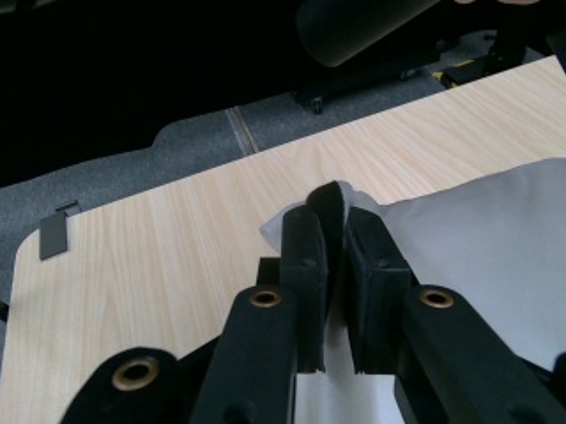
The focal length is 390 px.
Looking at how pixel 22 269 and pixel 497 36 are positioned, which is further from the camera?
pixel 497 36

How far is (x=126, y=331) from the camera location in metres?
0.247

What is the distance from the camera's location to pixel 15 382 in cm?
23.4

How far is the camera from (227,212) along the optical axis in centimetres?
30.2

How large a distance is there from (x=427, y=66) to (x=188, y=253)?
5.224 feet

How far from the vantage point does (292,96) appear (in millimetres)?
1439

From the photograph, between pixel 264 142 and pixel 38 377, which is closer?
pixel 38 377

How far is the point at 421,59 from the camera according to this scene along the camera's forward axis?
58.86 inches

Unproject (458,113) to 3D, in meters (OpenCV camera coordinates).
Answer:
(0.160, -0.090, 0.346)

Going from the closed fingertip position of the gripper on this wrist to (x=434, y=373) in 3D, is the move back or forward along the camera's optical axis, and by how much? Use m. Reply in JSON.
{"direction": "back", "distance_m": 0.055}

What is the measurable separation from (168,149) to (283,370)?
4.630 ft

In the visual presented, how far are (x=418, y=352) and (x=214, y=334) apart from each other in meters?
0.194

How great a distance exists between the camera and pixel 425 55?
58.84 inches

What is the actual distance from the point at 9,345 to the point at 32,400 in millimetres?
46

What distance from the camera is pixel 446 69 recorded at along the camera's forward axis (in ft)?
5.116

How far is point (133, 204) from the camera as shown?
0.321 m

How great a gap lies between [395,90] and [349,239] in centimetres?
154.7

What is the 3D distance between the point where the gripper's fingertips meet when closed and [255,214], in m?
0.188

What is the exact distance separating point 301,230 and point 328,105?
4.764ft

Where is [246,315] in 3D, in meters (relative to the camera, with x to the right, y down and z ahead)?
(-0.006, 0.018, 0.066)

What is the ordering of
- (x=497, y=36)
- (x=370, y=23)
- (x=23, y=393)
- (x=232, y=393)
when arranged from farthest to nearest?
(x=497, y=36), (x=23, y=393), (x=370, y=23), (x=232, y=393)

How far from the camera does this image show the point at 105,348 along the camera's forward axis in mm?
241

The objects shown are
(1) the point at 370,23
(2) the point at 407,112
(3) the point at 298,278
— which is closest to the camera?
(3) the point at 298,278

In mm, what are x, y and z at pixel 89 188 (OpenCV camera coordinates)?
(-652, -81, 1305)

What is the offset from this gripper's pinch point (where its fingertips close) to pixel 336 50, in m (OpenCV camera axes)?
(0.007, -0.061, 0.016)

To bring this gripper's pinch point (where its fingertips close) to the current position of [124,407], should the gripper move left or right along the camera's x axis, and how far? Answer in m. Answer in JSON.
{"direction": "left", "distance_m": 0.032}
